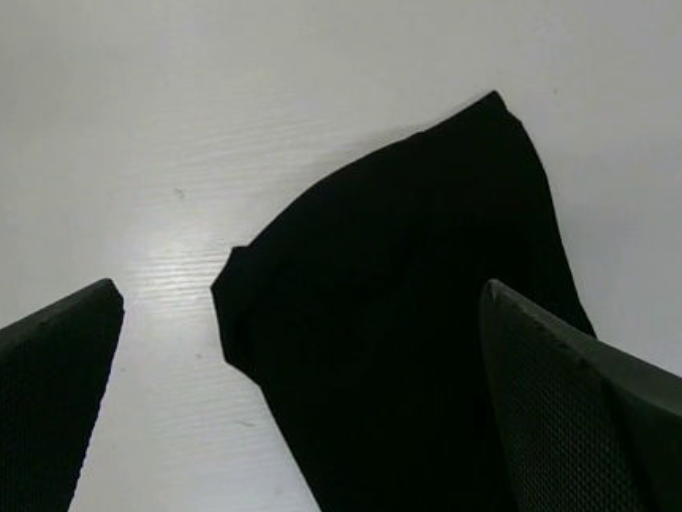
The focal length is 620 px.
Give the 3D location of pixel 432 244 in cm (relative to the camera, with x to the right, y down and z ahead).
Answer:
(6.2, -0.9, 42.9)

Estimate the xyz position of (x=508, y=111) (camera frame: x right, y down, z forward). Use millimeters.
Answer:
(118, -102, 435)

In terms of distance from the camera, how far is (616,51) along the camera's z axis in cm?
43.4

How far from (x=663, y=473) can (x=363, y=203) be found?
14.24 inches

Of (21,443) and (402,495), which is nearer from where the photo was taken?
(21,443)

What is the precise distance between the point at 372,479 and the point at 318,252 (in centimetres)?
16.0

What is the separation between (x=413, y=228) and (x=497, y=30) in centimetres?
15.4

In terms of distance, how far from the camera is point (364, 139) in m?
0.437

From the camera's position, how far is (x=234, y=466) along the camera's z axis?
0.443 meters

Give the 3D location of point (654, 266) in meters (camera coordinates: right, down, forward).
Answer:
(0.217, 0.007, 0.437)

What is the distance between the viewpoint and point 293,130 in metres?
0.437

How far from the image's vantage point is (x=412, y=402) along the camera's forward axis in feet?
1.415

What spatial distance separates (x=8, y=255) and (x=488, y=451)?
1.201 ft

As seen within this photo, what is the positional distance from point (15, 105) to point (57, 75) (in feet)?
0.126

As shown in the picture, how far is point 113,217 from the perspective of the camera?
0.440 meters

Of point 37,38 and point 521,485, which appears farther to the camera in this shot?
point 37,38

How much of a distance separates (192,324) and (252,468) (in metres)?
0.109

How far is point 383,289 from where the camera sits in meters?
0.427

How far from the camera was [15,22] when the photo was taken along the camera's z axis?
43.7 cm

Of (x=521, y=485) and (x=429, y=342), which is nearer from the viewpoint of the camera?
(x=521, y=485)

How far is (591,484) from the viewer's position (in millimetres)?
90
